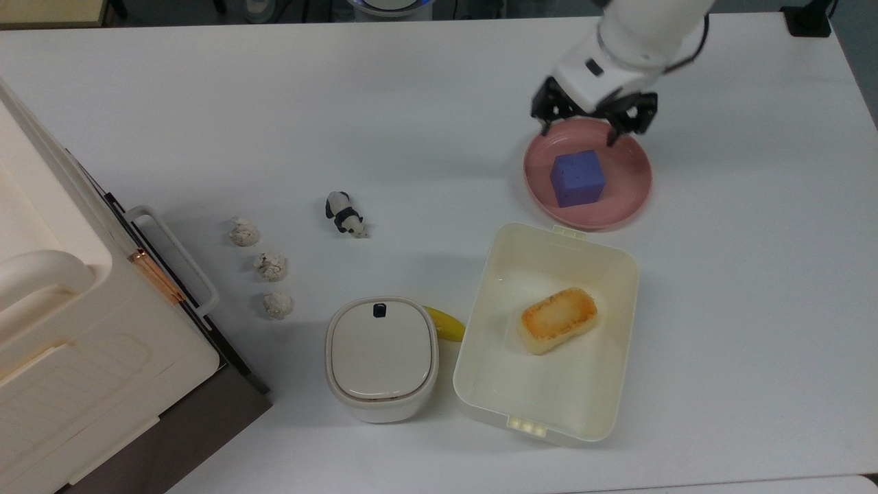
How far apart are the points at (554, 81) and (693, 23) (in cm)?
20.1
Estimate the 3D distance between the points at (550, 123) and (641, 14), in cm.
24.8
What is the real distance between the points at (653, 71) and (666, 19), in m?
0.08
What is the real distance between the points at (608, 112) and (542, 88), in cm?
9.2
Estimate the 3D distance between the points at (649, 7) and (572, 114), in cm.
22.2
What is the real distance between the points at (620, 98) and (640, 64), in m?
0.07
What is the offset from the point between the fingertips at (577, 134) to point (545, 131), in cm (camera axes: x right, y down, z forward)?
-4.7, 0.0, -1.8
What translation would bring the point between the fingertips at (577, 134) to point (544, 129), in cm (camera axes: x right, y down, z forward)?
-4.9, -0.3, -1.9
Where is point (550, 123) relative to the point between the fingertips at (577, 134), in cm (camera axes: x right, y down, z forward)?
-4.4, -0.7, -3.9
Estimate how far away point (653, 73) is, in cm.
64.5
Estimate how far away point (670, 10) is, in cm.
55.2
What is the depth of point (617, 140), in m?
0.84
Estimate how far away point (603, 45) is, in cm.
63.7
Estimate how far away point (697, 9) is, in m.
0.55
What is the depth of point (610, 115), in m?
0.76
